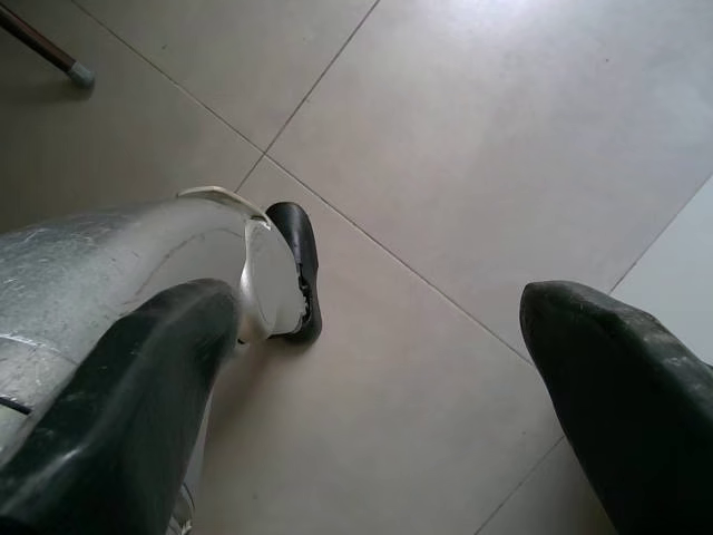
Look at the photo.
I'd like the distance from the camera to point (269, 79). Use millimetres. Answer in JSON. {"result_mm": 598}
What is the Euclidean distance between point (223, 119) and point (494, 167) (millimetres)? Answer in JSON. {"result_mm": 370}
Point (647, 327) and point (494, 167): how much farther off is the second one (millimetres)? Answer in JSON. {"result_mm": 525}
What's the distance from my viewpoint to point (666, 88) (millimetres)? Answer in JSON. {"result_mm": 570}
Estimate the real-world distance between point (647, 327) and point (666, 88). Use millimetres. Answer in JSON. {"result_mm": 654}
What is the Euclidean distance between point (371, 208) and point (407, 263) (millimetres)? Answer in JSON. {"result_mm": 89}
